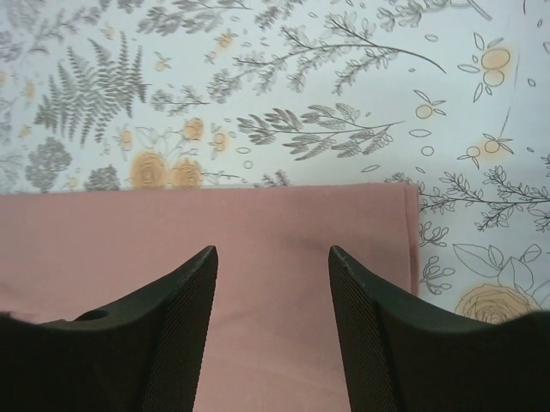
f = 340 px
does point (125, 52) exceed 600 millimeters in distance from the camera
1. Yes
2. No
2. No
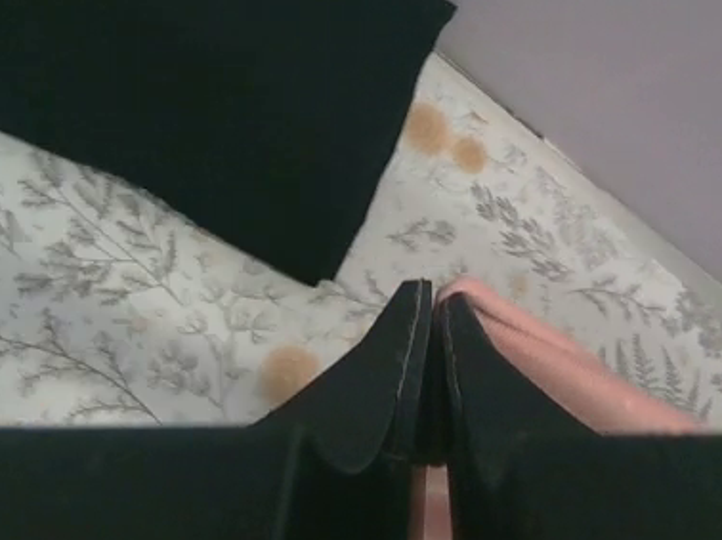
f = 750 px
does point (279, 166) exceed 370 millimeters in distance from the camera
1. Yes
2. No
1. Yes
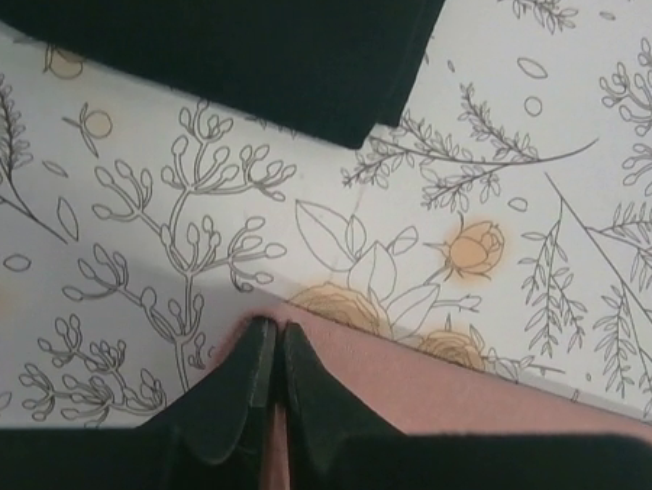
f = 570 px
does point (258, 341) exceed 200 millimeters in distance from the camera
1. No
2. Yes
1. No
